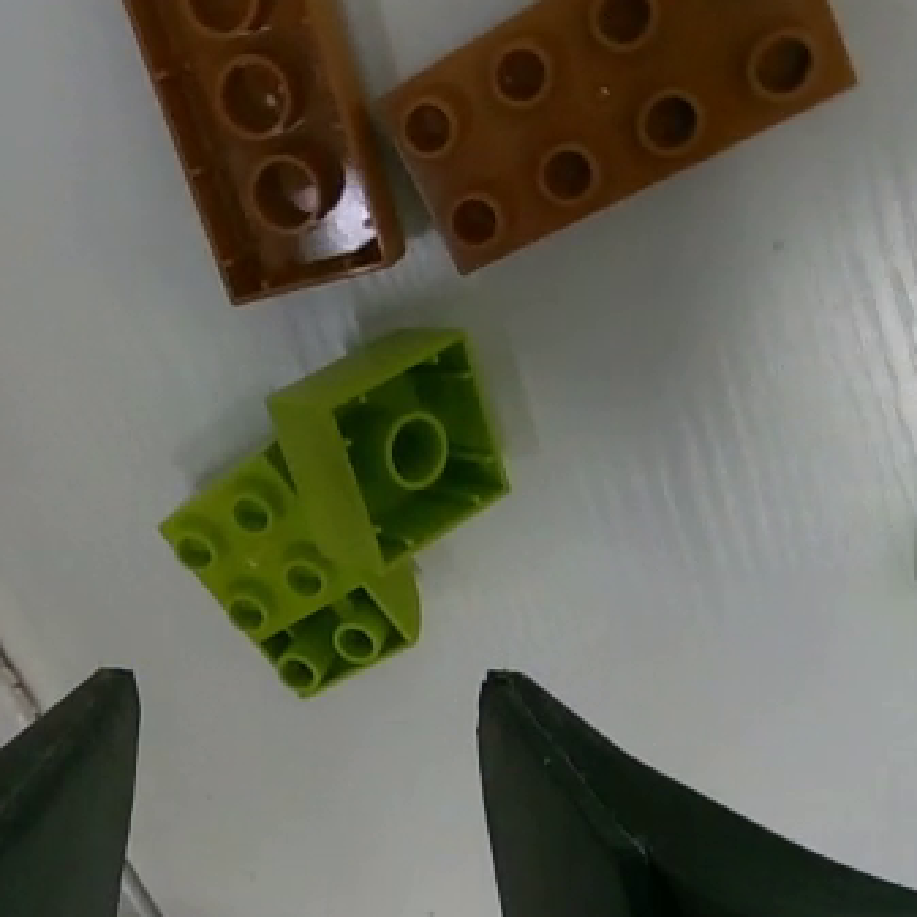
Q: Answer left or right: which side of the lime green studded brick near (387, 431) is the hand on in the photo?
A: Left.
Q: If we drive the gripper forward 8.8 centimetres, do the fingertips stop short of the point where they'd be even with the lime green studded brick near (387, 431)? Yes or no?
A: No.
